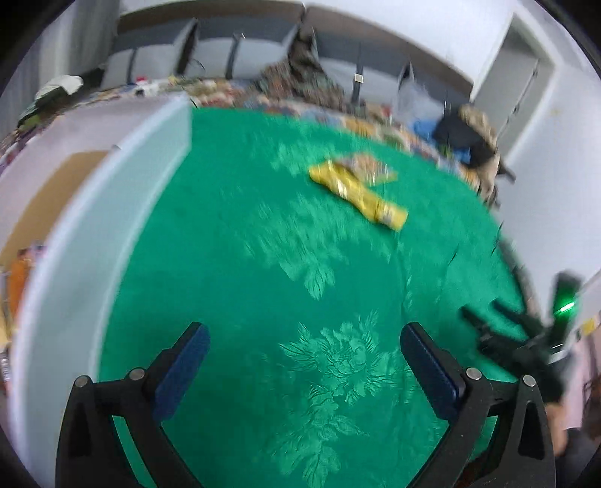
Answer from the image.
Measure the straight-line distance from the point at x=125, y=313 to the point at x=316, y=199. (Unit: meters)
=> roughly 0.288 m
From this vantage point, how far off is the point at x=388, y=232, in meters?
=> roughly 0.336 m
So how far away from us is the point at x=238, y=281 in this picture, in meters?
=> roughly 0.228 m
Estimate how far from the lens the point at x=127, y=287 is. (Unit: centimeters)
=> roughly 18.8 cm
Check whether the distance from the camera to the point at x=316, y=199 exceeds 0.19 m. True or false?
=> true
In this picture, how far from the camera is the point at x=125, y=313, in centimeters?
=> roughly 17.2 cm
